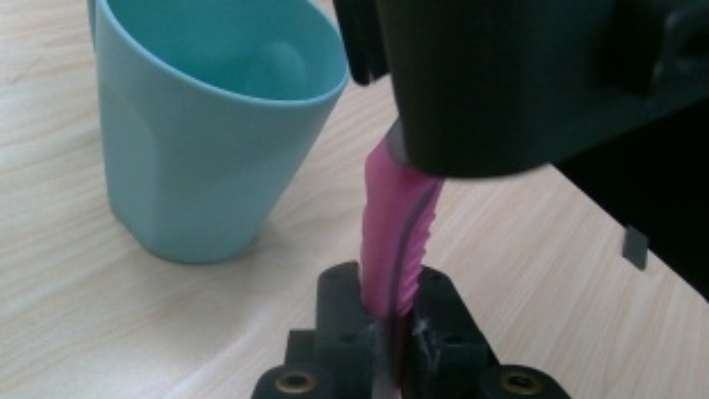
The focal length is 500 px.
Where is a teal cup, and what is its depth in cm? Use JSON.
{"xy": [224, 69], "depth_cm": 22.1}
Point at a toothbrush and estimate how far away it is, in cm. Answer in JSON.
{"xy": [402, 188], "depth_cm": 6.9}
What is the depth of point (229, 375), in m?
0.204
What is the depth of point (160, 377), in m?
0.192
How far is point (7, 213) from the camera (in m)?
0.205
